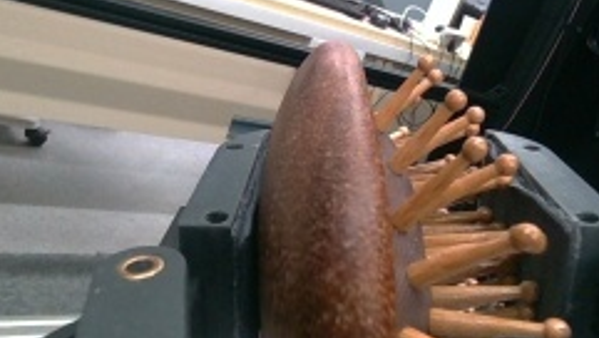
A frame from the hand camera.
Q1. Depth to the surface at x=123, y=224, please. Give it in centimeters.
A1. 155.6

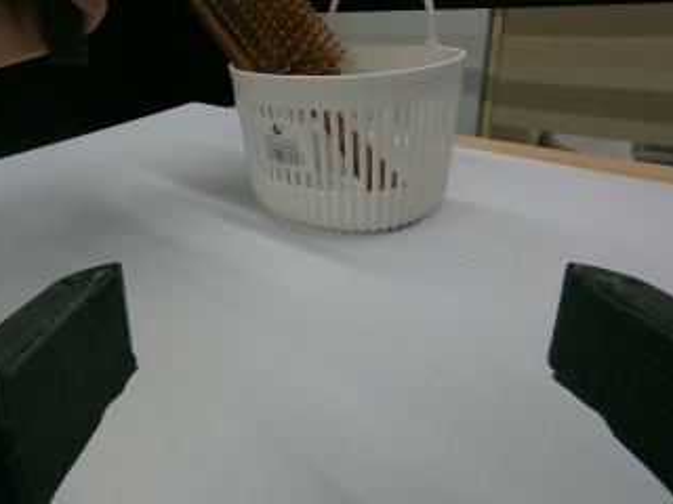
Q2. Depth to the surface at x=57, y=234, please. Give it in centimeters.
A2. 32.2

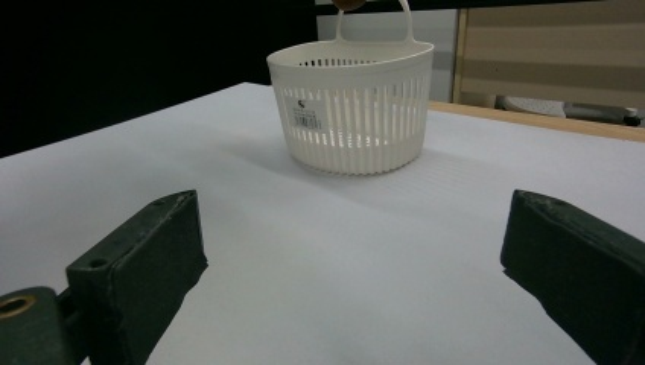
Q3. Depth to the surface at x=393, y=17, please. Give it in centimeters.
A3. 146.1

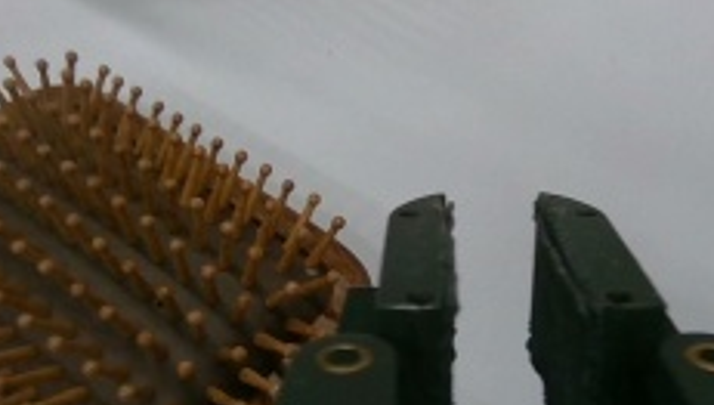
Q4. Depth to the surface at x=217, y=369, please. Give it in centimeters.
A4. 14.8

